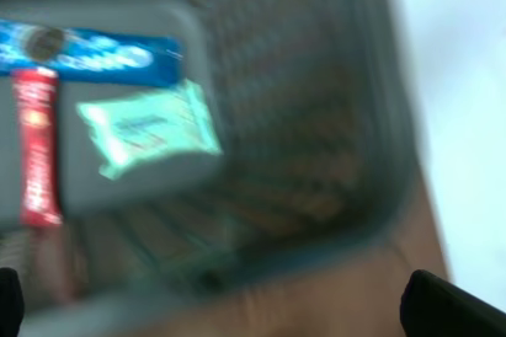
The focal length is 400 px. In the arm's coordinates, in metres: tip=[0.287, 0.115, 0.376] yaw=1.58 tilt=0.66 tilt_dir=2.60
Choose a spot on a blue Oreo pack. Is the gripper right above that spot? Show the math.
Blue Oreo pack: pixel (90, 55)
Where the gripper would land: (83, 209)
Error right in the image: about -0.001 m
Error up in the image: about 0.159 m
Image right, in the arm's axes = (cos(yaw), sin(yaw)) = (cos(1.58), sin(1.58)) = (-0.009, 1.000)
Image up, in the arm's axes = (-sin(yaw), cos(yaw)) = (-1.000, -0.009)
Move = error right * image right + error up * image up = -0.001 * (-0.009, 1.000) + 0.159 * (-1.000, -0.009) = (-0.159, -0.002) m
New position = tip + move = (0.287, 0.115) + (-0.159, -0.002) = (0.128, 0.113) m
Distance to move = sqrt((-0.159)^2 + (-0.002)^2) = 0.159 m
Lined up (within 0.02 m)? 0.159 >= 0.02, so no
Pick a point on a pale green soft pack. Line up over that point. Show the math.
Pale green soft pack: pixel (150, 126)
Where the gripper would land: (83, 209)
Error right in the image: about 0.064 m
Error up in the image: about 0.088 m
Image right, in the arm's axes = (cos(yaw), sin(yaw)) = (cos(1.58), sin(1.58)) = (-0.009, 1.000)
Image up, in the arm's axes = (-sin(yaw), cos(yaw)) = (-1.000, -0.009)
Move = error right * image right + error up * image up = 0.064 * (-0.009, 1.000) + 0.088 * (-1.000, -0.009) = (-0.089, 0.063) m
New position = tip + move = (0.287, 0.115) + (-0.089, 0.063) = (0.198, 0.178) m
Distance to move = sqrt((-0.089)^2 + 0.063^2) = 0.109 m
Lined up already (within 0.02 m)? 0.109 >= 0.02, so no
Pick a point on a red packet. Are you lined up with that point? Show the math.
Red packet: pixel (36, 80)
Where the gripper would land: (83, 209)
Error right in the image: about -0.052 m
Error up in the image: about 0.128 m
Image right, in the arm's axes = (cos(yaw), sin(yaw)) = (cos(1.58), sin(1.58)) = (-0.009, 1.000)
Image up, in the arm's axes = (-sin(yaw), cos(yaw)) = (-1.000, -0.009)
Move = error right * image right + error up * image up = -0.052 * (-0.009, 1.000) + 0.128 * (-1.000, -0.009) = (-0.128, -0.053) m
New position = tip + move = (0.287, 0.115) + (-0.128, -0.053) = (0.159, 0.062) m
Distance to move = sqrt((-0.128)^2 + (-0.053)^2) = 0.139 m
Lined up (within 0.02 m)? 0.139 >= 0.02, so no
